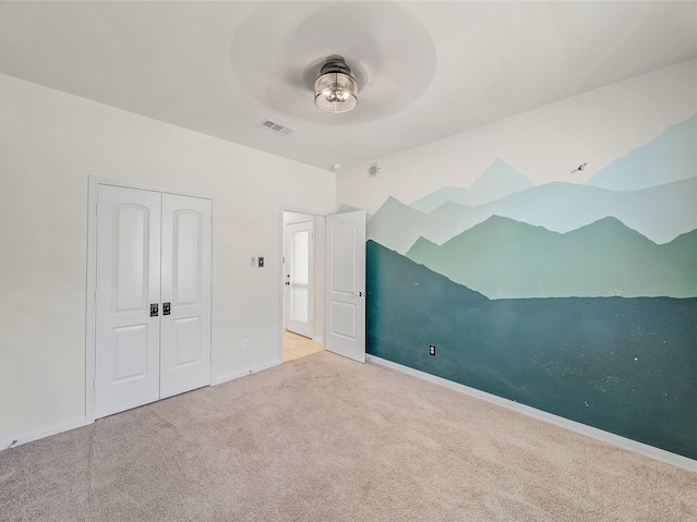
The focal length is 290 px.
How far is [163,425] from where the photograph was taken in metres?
2.51

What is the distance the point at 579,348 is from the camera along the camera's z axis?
8.16 feet

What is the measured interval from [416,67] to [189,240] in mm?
2708

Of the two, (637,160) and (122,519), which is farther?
(637,160)

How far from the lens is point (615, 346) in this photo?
2325 millimetres

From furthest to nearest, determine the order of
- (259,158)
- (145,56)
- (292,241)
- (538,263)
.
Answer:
(292,241) > (259,158) > (538,263) > (145,56)

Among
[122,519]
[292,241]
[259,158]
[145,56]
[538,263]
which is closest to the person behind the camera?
[122,519]

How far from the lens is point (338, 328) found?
171 inches

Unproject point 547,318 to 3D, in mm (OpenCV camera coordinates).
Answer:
(1806, 527, 2657)

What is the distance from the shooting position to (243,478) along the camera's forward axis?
192 centimetres

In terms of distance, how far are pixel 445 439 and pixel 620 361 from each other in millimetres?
1510

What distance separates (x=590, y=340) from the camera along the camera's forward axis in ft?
7.99

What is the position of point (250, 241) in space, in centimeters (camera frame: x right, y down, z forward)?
(-123, -24, 363)

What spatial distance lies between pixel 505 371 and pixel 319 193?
331 centimetres

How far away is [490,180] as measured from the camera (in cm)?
301

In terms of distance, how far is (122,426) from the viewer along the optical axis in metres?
2.49

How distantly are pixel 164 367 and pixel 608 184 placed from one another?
4.39 metres

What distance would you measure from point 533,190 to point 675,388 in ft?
5.96

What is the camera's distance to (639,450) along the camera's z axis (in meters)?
2.21

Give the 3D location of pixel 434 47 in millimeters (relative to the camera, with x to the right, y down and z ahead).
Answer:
(567, -1408, 1921)

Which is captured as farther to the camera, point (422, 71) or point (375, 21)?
point (422, 71)

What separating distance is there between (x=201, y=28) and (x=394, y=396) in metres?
3.43
